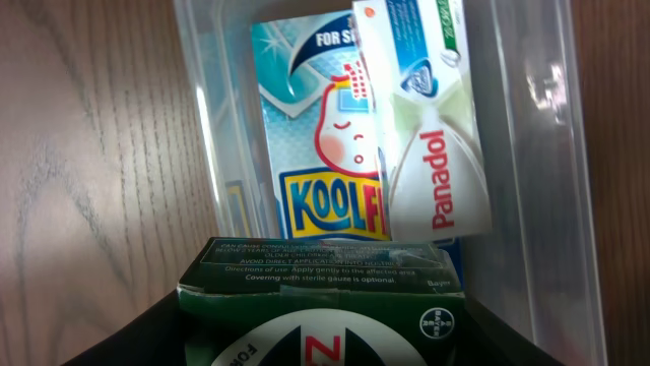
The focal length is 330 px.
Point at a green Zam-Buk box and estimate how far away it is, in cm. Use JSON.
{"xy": [337, 301], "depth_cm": 6.9}
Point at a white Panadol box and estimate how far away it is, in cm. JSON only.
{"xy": [411, 39], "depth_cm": 15.2}
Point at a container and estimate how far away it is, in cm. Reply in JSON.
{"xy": [529, 262], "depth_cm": 22.4}
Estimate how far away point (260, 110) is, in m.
0.193
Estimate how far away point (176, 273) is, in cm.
22.1
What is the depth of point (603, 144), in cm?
21.6
